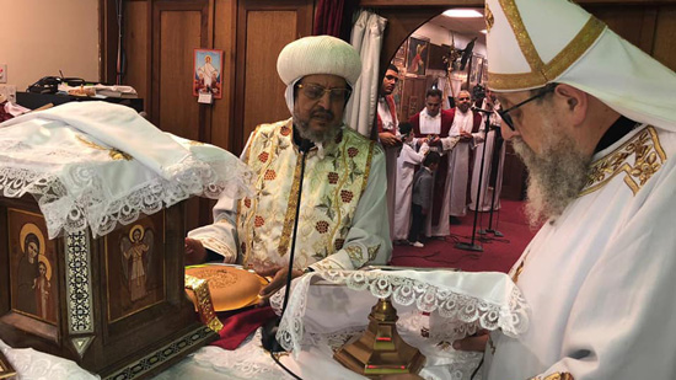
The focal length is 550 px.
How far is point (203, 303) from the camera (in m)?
1.467
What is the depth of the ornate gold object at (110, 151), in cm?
116.7
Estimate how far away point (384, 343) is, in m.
1.268
